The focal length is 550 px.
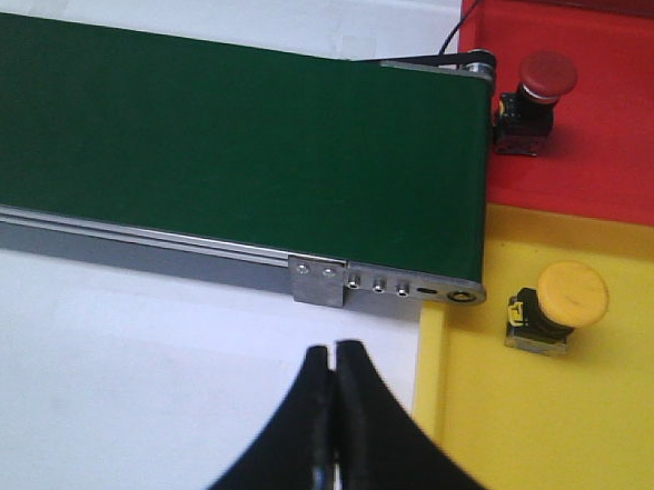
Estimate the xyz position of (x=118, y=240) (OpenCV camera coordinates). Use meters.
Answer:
(-0.125, -0.003, 0.330)

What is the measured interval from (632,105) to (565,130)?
0.064 metres

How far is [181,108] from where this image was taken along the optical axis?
1.169ft

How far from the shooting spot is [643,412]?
34.0 cm

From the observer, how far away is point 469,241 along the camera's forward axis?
0.317 metres

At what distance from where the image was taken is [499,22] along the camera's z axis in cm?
48.8

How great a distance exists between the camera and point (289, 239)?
1.040 feet

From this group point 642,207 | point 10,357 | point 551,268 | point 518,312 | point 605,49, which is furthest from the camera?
point 605,49

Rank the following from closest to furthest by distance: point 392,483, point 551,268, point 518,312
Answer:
point 392,483
point 551,268
point 518,312

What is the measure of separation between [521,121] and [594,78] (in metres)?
0.121

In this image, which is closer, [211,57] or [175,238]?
[175,238]

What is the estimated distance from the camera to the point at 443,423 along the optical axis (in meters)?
0.337

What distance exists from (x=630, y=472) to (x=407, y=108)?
258 millimetres

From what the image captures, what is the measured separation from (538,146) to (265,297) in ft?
0.756

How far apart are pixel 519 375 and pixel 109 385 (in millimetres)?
259

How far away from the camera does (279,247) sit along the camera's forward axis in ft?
1.032

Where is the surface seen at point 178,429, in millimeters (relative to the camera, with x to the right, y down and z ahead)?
(-90, 112, 337)

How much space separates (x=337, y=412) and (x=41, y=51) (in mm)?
380

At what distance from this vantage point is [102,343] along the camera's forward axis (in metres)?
0.360

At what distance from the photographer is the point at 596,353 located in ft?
1.172

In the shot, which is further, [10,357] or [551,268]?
[10,357]

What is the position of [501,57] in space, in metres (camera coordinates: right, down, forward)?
(0.149, -0.161, 0.470)

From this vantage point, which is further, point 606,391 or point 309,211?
point 606,391
